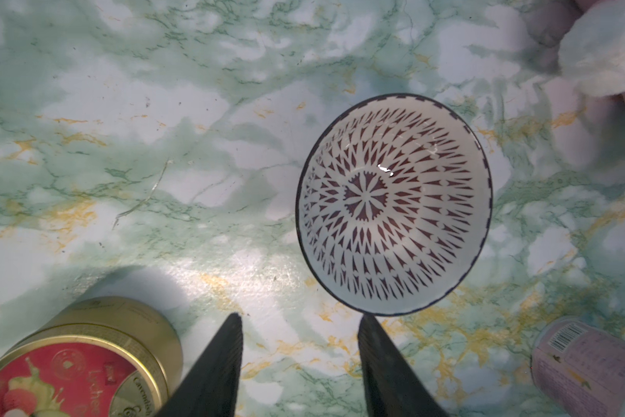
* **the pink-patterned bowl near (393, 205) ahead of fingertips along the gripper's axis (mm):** 104
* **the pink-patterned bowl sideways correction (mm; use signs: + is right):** 74
